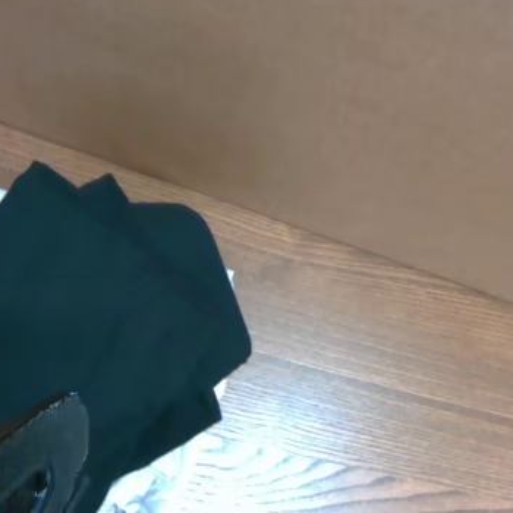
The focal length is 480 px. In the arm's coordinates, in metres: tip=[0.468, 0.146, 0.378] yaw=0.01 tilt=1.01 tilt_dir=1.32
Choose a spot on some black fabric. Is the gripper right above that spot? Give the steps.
Black fabric: pixel (68, 298)
Going straight down, the gripper lands at: (143, 483)
Offset right in the picture: about -0.073 m
Offset up in the picture: about 0.093 m
Picture right, in the arm's axes = (cos(yaw), sin(yaw)) = (cos(0.01), sin(0.01)) = (1.000, 0.010)
Picture up, in the arm's axes = (-sin(yaw), cos(yaw)) = (-0.010, 1.000)
Move = offset right * picture right + offset up * picture up = -0.073 * (1.000, 0.010) + 0.093 * (-0.010, 1.000) = (-0.074, 0.092) m
Target = tip + move = (0.468, 0.146) + (-0.074, 0.092) = (0.394, 0.238) m
Length of the move = sqrt((-0.074)^2 + 0.092^2) = 0.118 m
Lined up (within 0.02 m)? 0.118 >= 0.02, so no
